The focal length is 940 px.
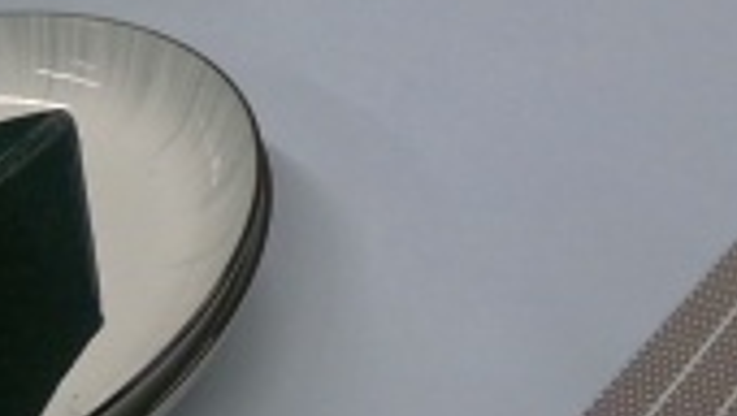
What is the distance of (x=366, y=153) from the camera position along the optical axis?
0.982ft

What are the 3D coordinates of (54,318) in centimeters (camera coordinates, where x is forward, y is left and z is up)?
(8.3, 2.6, -0.9)

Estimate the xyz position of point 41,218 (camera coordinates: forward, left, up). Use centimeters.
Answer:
(8.0, 2.6, -0.1)

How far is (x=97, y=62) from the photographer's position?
0.289 metres

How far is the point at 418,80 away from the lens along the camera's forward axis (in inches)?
12.81

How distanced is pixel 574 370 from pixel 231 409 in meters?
0.083

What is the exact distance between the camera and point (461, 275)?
25.9 cm

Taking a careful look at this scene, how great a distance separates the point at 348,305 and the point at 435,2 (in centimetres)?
15.3

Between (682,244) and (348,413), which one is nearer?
(348,413)

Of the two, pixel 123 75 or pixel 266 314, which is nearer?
pixel 266 314

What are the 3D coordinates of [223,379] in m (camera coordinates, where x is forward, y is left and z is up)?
(0.241, 0.035, -0.041)

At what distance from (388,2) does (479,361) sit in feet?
0.568

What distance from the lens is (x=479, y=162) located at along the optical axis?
0.292m

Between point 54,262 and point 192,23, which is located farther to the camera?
point 192,23

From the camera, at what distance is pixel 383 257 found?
0.873ft

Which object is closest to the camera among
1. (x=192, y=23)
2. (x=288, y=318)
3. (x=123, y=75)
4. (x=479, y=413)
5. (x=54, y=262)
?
(x=54, y=262)

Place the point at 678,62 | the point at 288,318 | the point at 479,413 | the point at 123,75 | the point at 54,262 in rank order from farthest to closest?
1. the point at 678,62
2. the point at 123,75
3. the point at 288,318
4. the point at 479,413
5. the point at 54,262

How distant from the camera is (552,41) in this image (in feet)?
1.107

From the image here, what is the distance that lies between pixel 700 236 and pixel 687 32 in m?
0.106

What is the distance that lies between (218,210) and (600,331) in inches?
4.05

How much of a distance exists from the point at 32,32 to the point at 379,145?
0.111 metres

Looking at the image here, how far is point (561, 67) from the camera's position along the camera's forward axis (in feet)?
1.066

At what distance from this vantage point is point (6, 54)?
298 millimetres
